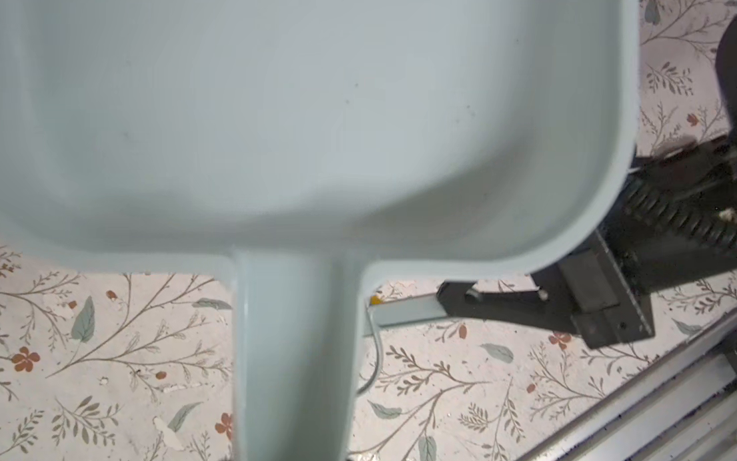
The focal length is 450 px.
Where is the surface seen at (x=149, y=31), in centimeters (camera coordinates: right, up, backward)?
(-4.5, 3.8, -8.4)

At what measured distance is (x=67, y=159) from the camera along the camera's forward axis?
0.08m

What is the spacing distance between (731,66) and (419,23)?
13.9cm

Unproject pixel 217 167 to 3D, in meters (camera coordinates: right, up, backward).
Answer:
(-0.031, 0.012, -0.088)

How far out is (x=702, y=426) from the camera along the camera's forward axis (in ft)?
1.46

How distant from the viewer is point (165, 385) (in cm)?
32.7

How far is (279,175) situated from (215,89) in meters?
0.02

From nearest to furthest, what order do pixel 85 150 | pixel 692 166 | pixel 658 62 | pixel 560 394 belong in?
pixel 85 150, pixel 692 166, pixel 560 394, pixel 658 62

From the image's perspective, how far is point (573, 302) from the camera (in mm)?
253

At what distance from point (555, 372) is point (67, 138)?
420 millimetres

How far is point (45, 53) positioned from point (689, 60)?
595 millimetres

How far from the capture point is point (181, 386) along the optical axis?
0.33 m

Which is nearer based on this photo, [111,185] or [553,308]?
[111,185]

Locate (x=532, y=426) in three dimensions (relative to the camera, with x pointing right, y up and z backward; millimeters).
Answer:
(130, -152, -403)

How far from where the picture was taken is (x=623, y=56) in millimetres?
85

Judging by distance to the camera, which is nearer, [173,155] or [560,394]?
[173,155]

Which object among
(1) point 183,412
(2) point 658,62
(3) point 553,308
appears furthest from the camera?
(2) point 658,62

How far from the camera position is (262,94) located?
0.09 meters

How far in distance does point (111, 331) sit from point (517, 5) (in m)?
0.34

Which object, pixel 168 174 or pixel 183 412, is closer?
pixel 168 174

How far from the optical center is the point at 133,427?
31.5 cm

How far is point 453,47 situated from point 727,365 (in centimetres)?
48.7

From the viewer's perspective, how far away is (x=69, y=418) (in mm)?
303
